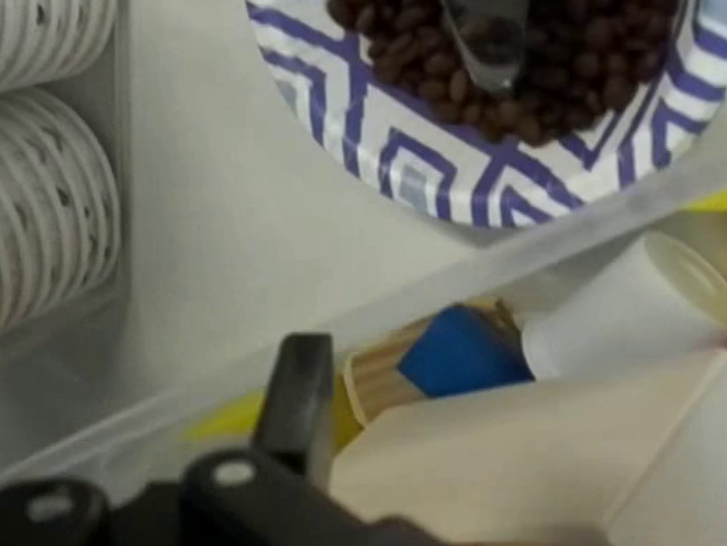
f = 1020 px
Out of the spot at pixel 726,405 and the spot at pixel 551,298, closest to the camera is the spot at pixel 726,405.
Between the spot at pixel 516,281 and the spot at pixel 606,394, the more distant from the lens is the spot at pixel 516,281.
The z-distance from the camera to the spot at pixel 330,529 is 99 millimeters.
